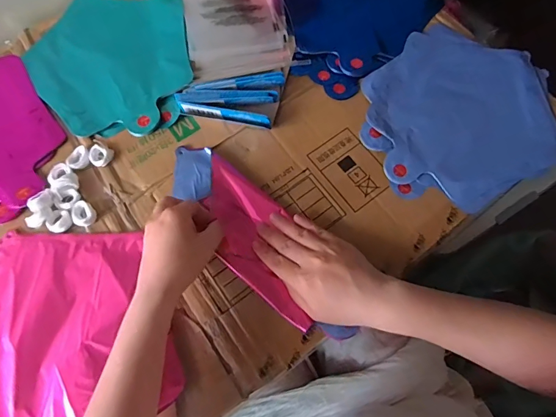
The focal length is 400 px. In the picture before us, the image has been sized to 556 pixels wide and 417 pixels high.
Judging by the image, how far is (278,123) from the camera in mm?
494

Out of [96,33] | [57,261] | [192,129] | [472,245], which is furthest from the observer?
[472,245]

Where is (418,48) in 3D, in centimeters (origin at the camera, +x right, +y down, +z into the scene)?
(19.4, -22.0, 52.6)

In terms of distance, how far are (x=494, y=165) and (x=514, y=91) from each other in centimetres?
11.5

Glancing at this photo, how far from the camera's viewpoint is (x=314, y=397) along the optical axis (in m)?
0.52

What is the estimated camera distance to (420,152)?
477 millimetres

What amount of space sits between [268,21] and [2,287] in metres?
0.45

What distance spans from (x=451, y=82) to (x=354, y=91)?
13.4 centimetres

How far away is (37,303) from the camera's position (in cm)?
42.5

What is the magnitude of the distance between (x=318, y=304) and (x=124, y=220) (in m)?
0.23

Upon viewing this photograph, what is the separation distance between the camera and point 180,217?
1.270 feet

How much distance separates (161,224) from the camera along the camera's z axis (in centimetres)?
38.4

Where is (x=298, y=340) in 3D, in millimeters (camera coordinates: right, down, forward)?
(22, 131, 418)

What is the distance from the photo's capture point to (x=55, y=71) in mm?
528

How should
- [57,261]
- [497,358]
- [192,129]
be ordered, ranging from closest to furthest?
[497,358] → [57,261] → [192,129]

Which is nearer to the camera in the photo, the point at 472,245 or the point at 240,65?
the point at 240,65

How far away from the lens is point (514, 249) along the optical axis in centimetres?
88.2

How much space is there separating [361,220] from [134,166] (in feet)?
0.90

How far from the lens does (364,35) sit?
0.53 metres

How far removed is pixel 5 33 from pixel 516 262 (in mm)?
1046

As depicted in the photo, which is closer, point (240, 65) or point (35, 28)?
point (240, 65)

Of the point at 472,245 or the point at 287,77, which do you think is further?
the point at 472,245

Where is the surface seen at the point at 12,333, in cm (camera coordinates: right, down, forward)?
(-26.1, 12.1, 42.0)
